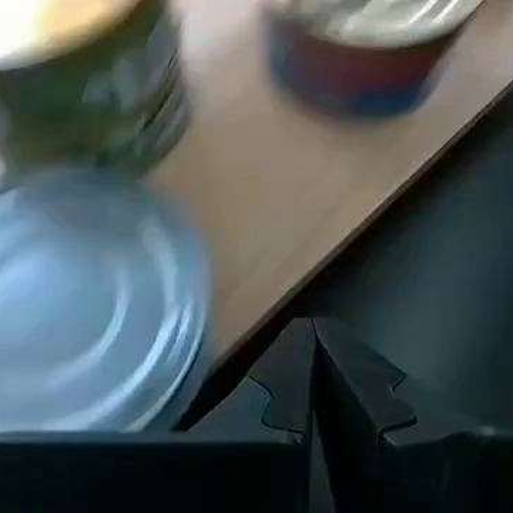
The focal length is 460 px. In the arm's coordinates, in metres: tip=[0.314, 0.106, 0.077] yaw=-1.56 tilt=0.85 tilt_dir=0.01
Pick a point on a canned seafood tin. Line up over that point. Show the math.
Canned seafood tin: pixel (358, 50)
Spot straight below the gripper: (301, 410)
Error right in the image ~ 0.020 m
Error up in the image ~ 0.104 m
Image right, in the arm's axes = (cos(yaw), sin(yaw)) = (cos(-1.56), sin(-1.56)) = (0.011, -1.000)
Image up, in the arm's axes = (-sin(yaw), cos(yaw)) = (1.000, 0.011)
Move = error right * image right + error up * image up = 0.020 * (0.011, -1.000) + 0.104 * (1.000, 0.011) = (0.104, -0.019) m
Goal = tip + move = (0.314, 0.106) + (0.104, -0.019) = (0.418, 0.087) m
Distance to move = sqrt(0.104**2 + (-0.019)**2) = 0.106 m
Already lined up (within 0.02 m)? 0.106 >= 0.02, so no
